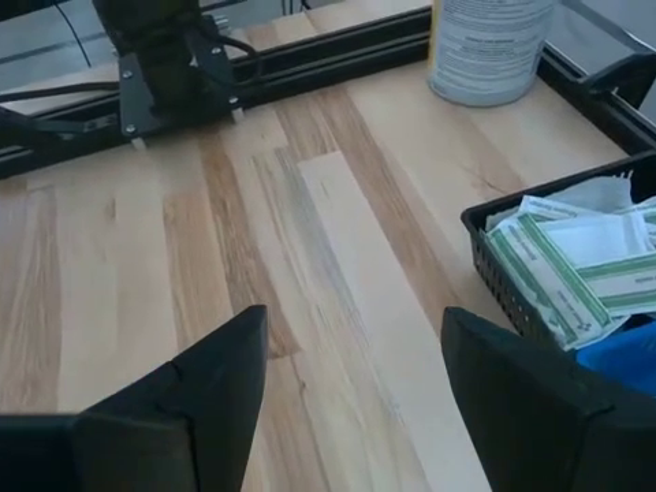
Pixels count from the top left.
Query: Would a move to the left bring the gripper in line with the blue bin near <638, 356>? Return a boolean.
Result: False
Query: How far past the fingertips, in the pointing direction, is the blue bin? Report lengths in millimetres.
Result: Looks like 113 millimeters.
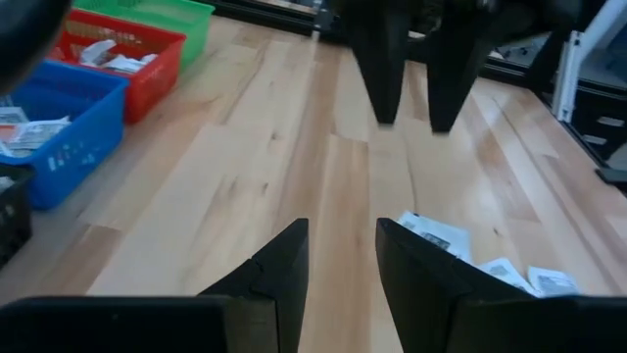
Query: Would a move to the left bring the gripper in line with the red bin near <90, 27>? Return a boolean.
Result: True
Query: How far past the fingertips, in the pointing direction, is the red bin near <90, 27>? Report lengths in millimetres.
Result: Looks like 284 millimeters.
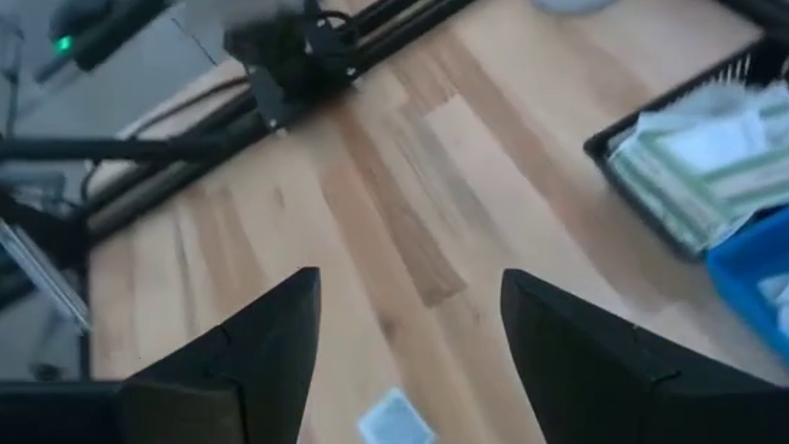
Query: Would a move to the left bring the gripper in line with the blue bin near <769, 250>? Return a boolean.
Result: False
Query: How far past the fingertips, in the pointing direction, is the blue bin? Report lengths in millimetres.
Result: Looks like 173 millimeters.
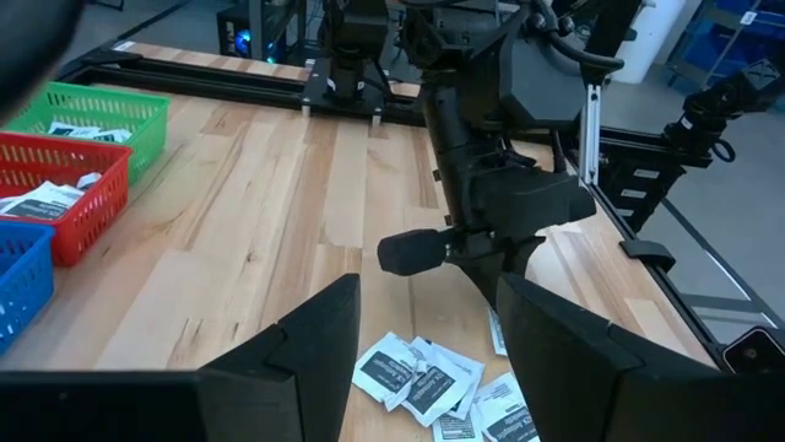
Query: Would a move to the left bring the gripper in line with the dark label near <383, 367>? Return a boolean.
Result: True
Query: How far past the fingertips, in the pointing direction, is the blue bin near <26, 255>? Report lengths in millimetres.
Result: Looks like 133 millimeters.
